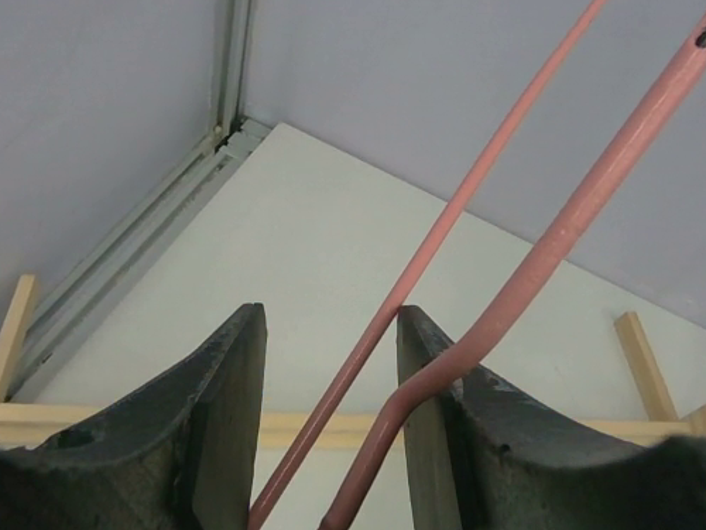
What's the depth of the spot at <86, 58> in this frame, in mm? Estimated at 467 millimeters.
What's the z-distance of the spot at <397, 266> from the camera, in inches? It's 25.2 inches away.
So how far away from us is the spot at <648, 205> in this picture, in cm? It's roughly 61.9 centimeters from the lens.
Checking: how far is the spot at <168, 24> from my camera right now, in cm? I'd estimate 55.2 centimeters.
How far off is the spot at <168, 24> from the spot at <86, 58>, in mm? That's roughly 111 millimeters.
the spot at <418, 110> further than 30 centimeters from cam yes
